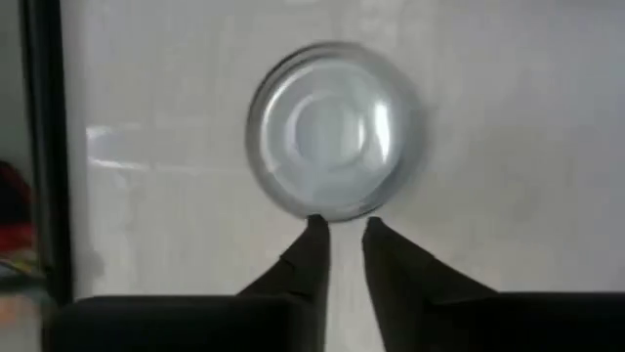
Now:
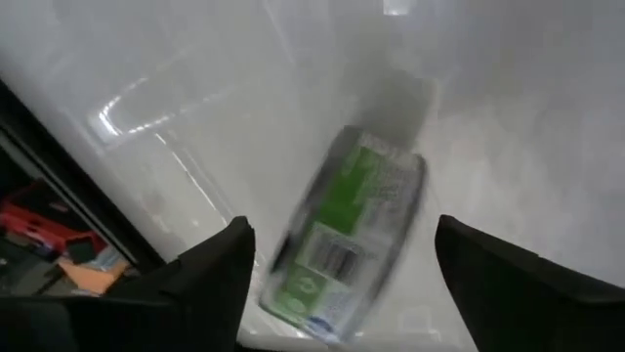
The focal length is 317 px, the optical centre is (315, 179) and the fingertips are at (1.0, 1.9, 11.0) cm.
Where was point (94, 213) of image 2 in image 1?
[49, 206]
